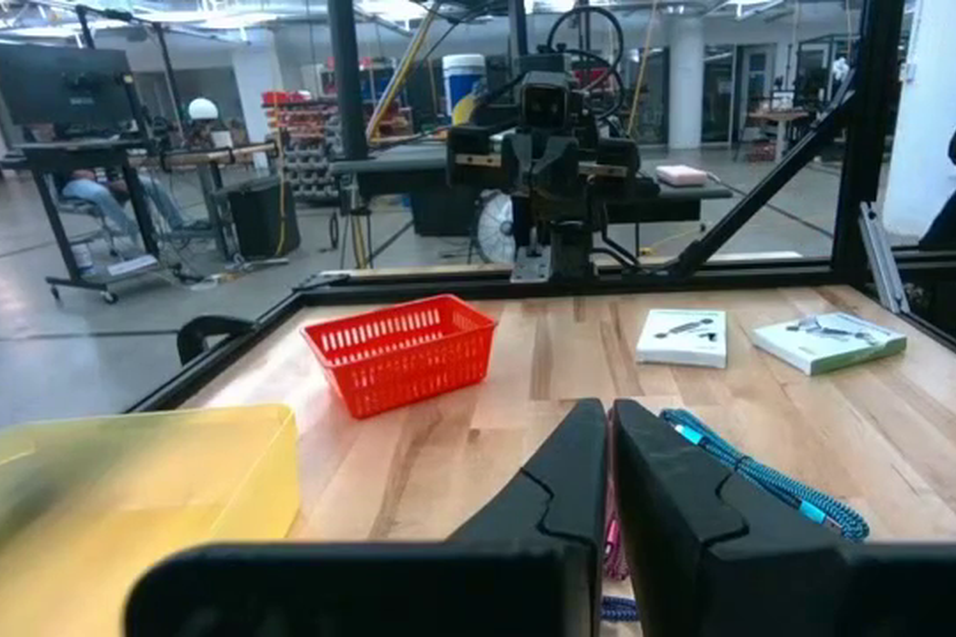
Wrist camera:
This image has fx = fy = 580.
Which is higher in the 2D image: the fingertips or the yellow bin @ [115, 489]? The fingertips
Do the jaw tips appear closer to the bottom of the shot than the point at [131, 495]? No
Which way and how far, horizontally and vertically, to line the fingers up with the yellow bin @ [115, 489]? Left by 30.8 cm, then down by 18.6 cm
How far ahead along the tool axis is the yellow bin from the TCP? 22.2 cm
